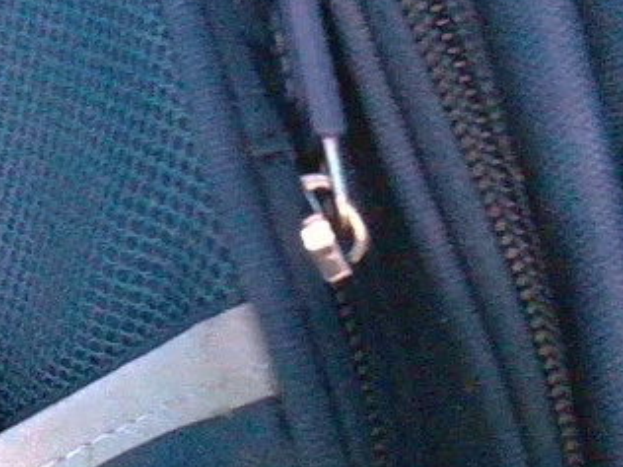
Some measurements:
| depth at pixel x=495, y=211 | 80 mm. |
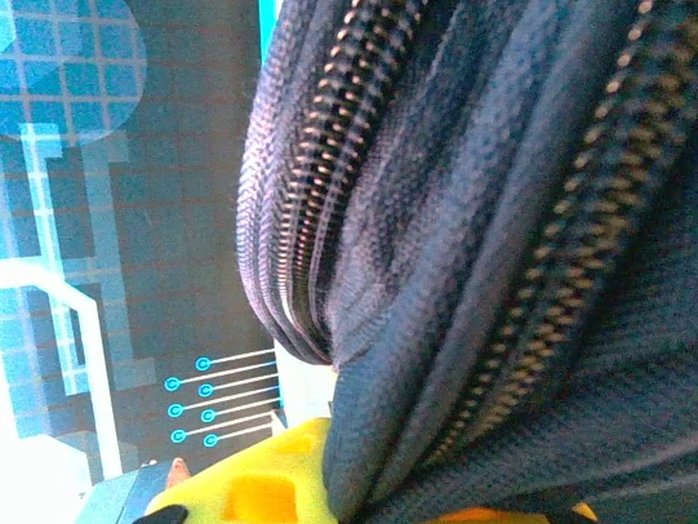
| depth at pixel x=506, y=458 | 58 mm. |
